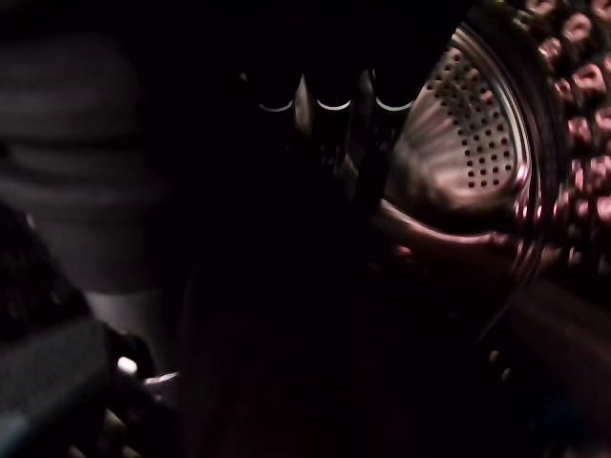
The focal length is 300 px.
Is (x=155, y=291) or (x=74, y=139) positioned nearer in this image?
(x=74, y=139)

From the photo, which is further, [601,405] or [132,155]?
[601,405]

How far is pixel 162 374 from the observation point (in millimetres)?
91

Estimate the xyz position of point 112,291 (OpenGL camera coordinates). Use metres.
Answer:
(-0.045, -0.012, -0.075)

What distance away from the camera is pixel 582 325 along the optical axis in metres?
0.091

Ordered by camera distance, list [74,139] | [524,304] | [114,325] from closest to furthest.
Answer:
[74,139] → [114,325] → [524,304]

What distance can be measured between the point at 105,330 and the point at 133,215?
29 mm

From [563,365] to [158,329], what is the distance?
124 mm

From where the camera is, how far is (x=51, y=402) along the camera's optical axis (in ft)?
0.191

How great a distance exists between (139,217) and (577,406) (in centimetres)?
13.8

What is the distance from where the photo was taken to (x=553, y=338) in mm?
97

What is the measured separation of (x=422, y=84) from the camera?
0.081 metres

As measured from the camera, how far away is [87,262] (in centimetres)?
7.0

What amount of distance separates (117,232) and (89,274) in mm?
13

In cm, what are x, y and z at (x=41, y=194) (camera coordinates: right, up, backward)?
(-4.9, 1.0, -5.9)

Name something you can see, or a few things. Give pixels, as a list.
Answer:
- washing machine drum [478,144]

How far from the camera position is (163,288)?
8.4 centimetres

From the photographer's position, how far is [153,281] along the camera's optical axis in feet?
0.263
